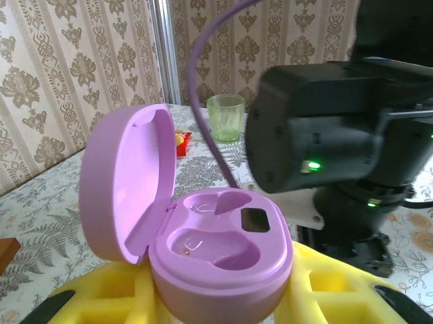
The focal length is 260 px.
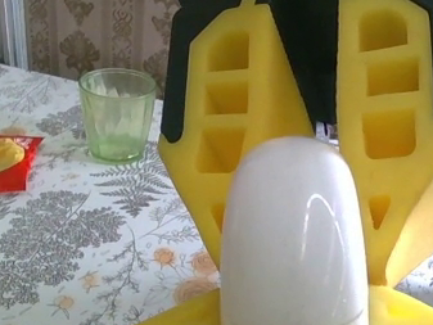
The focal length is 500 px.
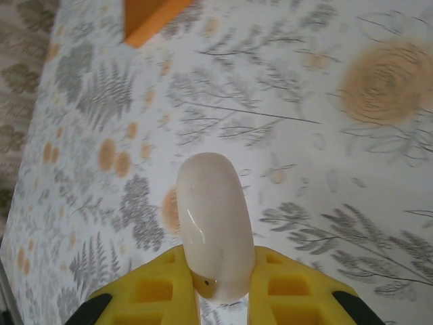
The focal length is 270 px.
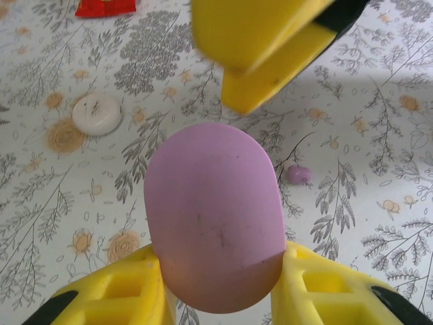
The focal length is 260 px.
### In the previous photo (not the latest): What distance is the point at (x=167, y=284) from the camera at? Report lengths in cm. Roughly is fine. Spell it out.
Seven centimetres.

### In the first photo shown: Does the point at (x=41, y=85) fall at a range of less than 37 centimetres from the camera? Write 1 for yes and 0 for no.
0

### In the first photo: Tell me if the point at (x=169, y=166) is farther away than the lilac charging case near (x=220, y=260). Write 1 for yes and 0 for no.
1

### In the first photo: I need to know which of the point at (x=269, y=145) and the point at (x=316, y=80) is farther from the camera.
The point at (x=269, y=145).

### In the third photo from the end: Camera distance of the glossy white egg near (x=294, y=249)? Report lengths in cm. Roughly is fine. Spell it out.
Six centimetres.

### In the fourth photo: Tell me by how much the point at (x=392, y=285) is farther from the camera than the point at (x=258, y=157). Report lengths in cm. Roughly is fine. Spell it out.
Thirteen centimetres.

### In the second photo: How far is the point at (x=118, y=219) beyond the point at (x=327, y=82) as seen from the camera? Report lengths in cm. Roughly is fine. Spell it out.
Thirty-seven centimetres.

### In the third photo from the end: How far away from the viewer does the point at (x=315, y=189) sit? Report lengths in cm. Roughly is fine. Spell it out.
Seven centimetres.

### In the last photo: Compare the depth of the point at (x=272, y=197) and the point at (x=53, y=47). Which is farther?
The point at (x=53, y=47).

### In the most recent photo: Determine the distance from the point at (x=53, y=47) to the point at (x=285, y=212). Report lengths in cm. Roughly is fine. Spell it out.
Thirty-six centimetres.

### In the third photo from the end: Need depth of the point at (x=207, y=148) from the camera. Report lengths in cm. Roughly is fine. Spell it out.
Eleven centimetres.

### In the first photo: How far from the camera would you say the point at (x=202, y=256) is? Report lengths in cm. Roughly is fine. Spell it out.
Seven centimetres.

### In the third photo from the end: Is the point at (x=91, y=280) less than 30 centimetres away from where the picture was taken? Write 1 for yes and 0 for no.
0

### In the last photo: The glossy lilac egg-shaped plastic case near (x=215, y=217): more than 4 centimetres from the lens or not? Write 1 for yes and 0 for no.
1

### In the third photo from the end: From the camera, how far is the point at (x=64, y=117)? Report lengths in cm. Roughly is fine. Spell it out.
Sixty-nine centimetres.

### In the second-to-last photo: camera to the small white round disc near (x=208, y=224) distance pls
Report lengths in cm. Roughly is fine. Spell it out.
Seven centimetres.

